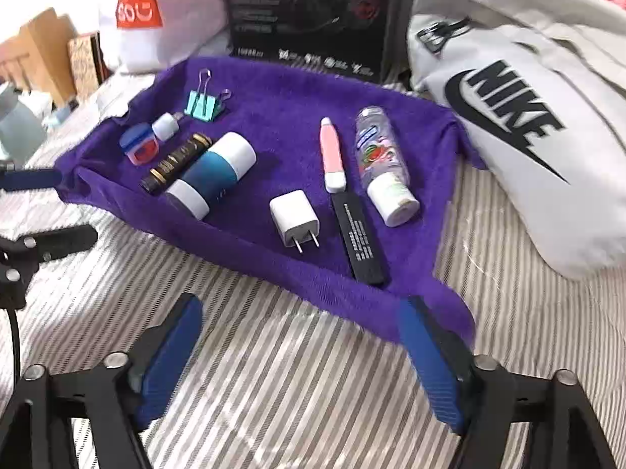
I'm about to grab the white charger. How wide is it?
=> 2.8 centimetres
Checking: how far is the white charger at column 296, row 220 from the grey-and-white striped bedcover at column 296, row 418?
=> 13.0 centimetres
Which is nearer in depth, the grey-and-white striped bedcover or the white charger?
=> the grey-and-white striped bedcover
